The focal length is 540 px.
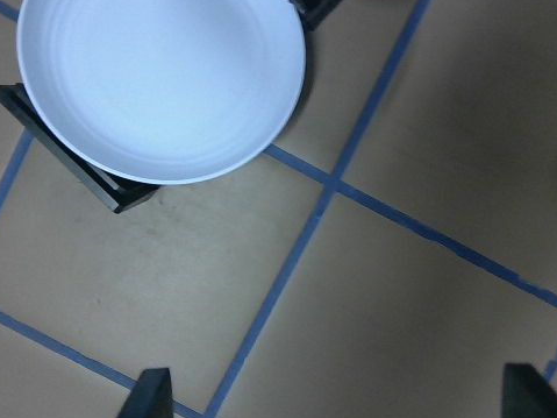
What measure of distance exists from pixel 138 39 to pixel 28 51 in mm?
79

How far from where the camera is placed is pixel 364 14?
0.43 metres

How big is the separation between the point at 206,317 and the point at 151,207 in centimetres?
10.6

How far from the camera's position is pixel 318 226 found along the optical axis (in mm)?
459

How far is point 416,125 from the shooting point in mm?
445

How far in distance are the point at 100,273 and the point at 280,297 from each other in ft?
0.51

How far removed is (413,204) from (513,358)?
16.2cm

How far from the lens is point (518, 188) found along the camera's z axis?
450 mm

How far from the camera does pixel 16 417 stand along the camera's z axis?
49.1cm

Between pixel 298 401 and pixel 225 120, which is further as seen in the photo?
pixel 298 401

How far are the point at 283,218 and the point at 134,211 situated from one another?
0.13 metres

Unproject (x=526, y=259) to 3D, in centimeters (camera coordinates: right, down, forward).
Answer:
(21.2, 4.3, 45.9)

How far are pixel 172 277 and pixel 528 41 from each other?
35.7 cm

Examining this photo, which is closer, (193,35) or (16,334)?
(193,35)

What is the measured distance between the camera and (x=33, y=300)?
47.5 cm

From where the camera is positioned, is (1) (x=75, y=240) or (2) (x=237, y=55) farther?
(1) (x=75, y=240)

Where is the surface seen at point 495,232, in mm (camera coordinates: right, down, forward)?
(185, 20, 456)

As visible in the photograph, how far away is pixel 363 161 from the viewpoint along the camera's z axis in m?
0.45

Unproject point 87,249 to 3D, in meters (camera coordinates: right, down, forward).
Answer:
(-0.163, 0.035, 0.467)

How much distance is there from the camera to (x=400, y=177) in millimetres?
451

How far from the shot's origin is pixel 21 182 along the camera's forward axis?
1.507ft
